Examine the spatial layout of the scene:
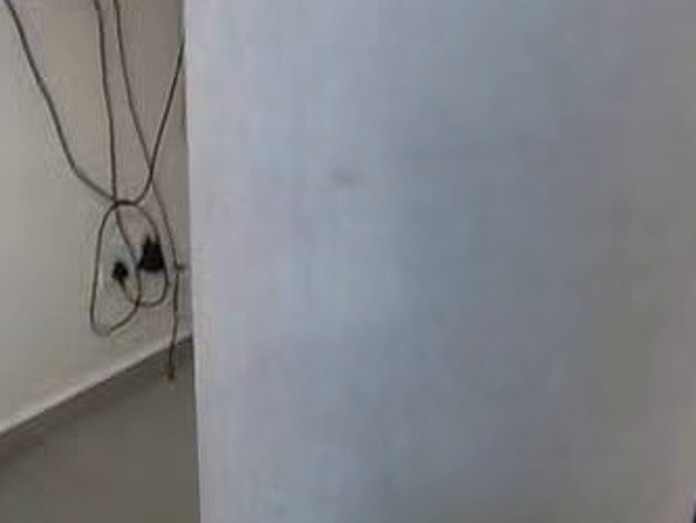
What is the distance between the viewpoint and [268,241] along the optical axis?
0.190 feet

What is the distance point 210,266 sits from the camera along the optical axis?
0.201 feet

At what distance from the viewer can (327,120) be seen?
5.5cm

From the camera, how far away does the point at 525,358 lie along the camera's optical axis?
0.056 metres

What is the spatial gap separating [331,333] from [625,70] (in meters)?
0.025

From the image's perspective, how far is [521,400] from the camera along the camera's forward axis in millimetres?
57

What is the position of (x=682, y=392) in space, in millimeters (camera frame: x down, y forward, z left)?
(9, 61, -24)

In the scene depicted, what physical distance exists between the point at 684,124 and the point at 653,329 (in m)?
0.014

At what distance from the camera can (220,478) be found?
0.212ft

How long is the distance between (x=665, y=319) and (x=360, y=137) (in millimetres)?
24

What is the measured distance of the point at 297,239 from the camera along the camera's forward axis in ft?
0.187

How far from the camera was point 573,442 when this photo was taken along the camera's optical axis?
58 millimetres

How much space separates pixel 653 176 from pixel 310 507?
0.032m

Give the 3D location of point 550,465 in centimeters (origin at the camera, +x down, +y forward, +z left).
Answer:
(1.4, 5.8, -1.4)

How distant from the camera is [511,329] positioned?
0.056m

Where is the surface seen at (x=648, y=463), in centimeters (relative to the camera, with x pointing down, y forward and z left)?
(1.4, 6.1, -2.1)

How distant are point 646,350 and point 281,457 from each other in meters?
0.026

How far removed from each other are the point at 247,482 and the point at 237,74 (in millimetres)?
29
